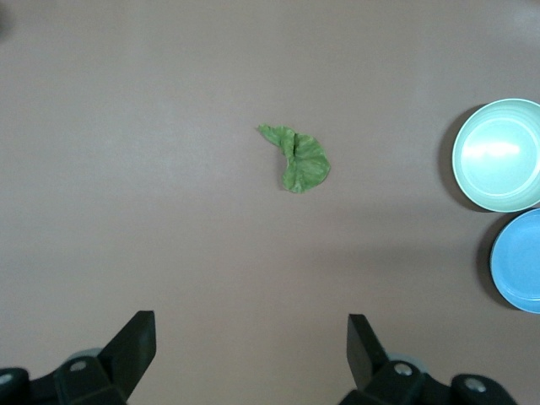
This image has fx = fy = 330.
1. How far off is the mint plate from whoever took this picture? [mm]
roughly 578 mm
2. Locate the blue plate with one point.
(518, 261)
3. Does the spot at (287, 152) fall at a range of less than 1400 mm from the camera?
yep
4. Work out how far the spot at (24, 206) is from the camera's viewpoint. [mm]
roughly 613 mm
